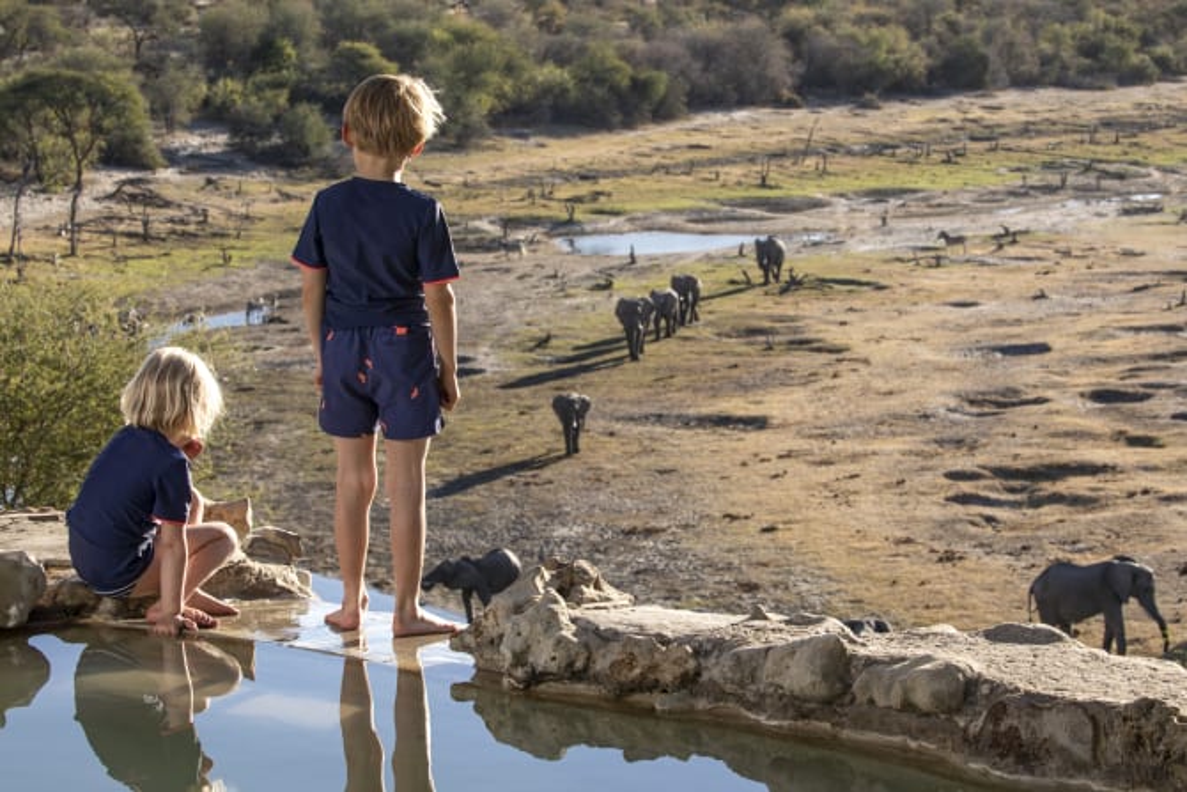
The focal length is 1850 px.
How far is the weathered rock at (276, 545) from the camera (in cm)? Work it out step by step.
Endpoints: (243, 545), (303, 551)
True span: about 32.0 cm
Span in the image = sqrt((303 - 243)^2 + (551 - 545)^2) = 60 px
Distance from the camera = focal length * true span / span in the image = 1850 * 32.0 / 60 = 986.7 cm
